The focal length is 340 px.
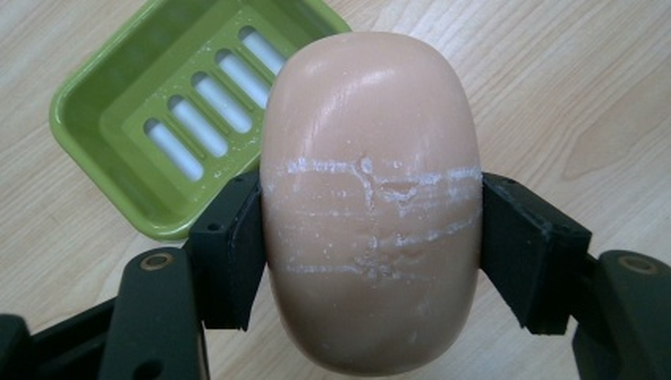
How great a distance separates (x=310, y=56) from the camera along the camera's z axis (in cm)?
7.6

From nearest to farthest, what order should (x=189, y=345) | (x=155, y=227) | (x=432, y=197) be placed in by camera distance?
(x=189, y=345)
(x=432, y=197)
(x=155, y=227)

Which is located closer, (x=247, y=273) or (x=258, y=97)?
(x=247, y=273)

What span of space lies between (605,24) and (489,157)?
0.093m

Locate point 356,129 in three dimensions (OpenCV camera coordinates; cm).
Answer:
(0.4, -1.2, 6.9)

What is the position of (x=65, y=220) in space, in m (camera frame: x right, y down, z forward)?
(-0.152, 0.017, 0.191)

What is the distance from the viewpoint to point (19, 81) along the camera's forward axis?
198 millimetres

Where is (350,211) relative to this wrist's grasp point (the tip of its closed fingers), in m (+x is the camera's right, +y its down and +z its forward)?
(-0.007, 0.002, -0.042)

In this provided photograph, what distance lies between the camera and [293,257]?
0.074m

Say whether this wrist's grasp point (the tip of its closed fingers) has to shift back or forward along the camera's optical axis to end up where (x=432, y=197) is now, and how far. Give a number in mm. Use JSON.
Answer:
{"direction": "back", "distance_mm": 41}

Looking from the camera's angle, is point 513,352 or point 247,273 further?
point 513,352

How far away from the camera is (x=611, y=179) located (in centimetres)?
17.4

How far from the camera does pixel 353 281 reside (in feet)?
0.235

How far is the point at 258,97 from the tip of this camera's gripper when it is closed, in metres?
0.100

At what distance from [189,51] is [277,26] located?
0.049 meters

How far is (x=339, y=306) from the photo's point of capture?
0.073 metres

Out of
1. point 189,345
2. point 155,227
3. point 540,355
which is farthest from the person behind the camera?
point 540,355

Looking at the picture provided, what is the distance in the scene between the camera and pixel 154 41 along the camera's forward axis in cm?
16.9

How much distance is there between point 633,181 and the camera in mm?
173

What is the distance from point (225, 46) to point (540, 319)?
0.184 m

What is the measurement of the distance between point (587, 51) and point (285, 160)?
0.190 metres

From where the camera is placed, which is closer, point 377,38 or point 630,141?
point 377,38

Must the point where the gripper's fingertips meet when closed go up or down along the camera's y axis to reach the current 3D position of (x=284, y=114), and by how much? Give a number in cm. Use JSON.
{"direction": "up", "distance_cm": 1.8}

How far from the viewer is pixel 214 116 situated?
17.9 centimetres

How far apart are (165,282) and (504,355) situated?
0.567 feet

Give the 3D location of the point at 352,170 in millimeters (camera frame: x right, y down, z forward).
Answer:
(3, -4, 69)

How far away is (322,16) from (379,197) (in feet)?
0.371
